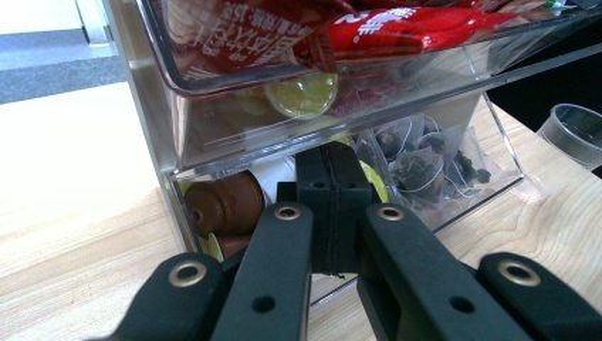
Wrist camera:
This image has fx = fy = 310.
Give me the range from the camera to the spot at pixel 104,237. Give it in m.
0.245
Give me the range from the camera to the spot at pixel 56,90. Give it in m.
1.247
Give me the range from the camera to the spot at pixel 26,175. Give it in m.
0.268
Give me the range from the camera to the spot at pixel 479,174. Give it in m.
0.265
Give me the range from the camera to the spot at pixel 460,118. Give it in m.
0.275
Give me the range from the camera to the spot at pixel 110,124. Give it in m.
0.321
